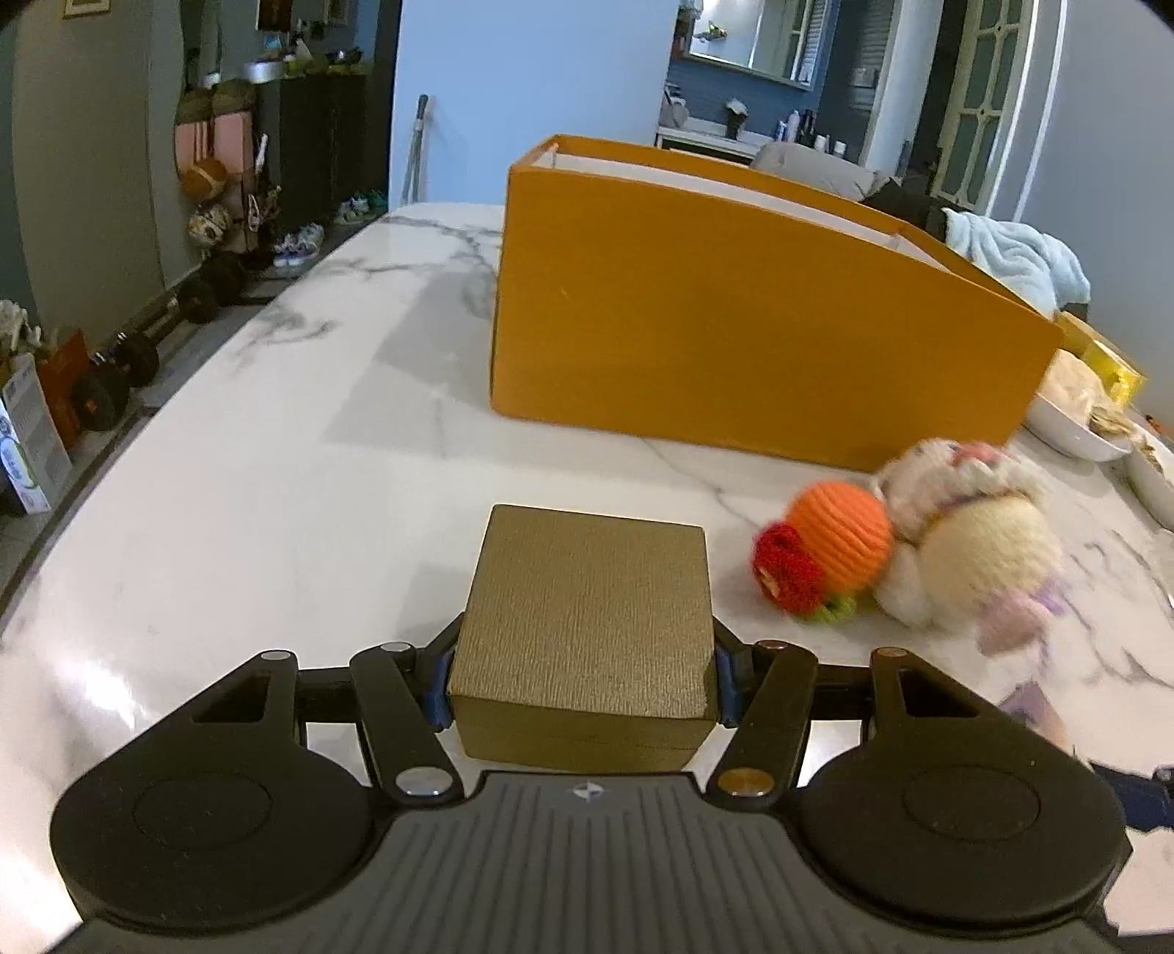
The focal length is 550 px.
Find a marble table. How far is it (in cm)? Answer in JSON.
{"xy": [257, 470], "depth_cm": 20.1}
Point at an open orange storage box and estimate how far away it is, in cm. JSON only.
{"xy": [734, 323], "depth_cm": 21.1}
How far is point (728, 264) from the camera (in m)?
0.194
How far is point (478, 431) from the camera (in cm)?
23.9
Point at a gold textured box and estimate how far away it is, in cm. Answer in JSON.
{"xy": [588, 624], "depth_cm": 11.4}
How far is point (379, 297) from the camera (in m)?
0.333
